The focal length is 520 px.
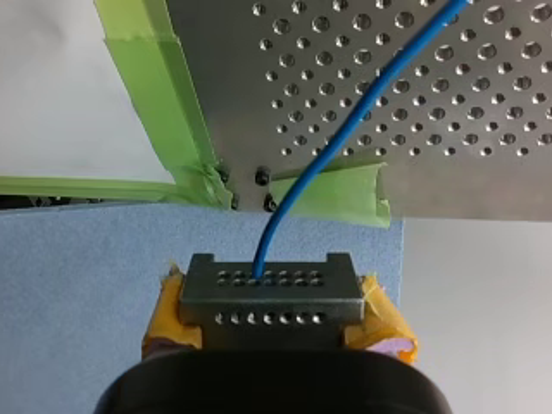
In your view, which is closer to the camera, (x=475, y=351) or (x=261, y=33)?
(x=261, y=33)

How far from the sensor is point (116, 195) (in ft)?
1.400

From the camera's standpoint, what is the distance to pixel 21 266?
18.64 inches

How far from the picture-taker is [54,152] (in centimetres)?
39.0

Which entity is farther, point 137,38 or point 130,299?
point 130,299

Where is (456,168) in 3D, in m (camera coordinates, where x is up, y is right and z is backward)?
(0.025, 0.114, -0.335)

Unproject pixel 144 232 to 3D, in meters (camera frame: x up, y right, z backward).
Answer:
(-0.022, -0.114, -0.446)

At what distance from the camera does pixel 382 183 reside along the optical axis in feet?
1.176

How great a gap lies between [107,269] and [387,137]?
0.947 ft

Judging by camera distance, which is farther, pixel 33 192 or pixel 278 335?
pixel 33 192

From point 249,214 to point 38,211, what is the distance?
18.1 centimetres

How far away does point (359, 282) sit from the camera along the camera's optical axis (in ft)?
0.395

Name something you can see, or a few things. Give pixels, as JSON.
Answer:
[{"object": "blue cable", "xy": [342, 130]}]

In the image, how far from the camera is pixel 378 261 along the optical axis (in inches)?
18.33

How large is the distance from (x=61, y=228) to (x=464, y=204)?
32.8cm

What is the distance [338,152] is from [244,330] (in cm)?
23.7

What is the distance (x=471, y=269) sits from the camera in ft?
1.737

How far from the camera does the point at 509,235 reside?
1.531 feet
